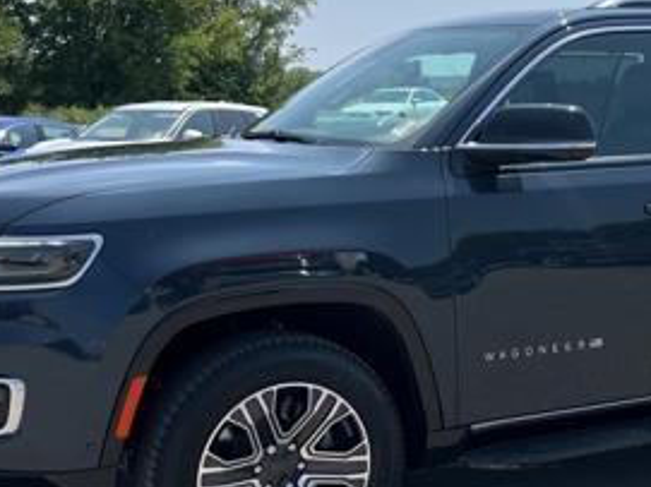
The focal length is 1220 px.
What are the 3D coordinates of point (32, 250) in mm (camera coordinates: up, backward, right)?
(-20, -3762, -861)

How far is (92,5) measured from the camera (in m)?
60.9

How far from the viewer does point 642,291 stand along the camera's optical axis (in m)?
4.45

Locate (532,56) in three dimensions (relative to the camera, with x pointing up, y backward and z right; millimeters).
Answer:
(689, -4436, 757)

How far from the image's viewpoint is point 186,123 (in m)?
15.3

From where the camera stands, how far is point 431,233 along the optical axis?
13.5 ft

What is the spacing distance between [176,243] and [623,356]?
172 cm

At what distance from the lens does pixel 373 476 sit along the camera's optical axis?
4.11m

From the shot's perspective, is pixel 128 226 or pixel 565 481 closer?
pixel 128 226

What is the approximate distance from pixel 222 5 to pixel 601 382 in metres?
78.6

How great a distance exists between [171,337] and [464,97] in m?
1.35

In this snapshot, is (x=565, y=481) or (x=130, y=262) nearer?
(x=130, y=262)

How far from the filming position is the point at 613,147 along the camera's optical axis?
453 cm

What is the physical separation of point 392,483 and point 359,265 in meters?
0.77

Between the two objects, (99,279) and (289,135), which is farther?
(289,135)

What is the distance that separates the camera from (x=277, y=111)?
5328 millimetres

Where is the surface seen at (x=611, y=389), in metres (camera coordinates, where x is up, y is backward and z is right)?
(-0.54, -4.47, 1.06)

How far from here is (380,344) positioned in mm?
4250

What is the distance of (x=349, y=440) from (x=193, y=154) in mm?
1200

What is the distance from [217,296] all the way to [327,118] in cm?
128

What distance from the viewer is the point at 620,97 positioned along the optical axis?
15.1 ft
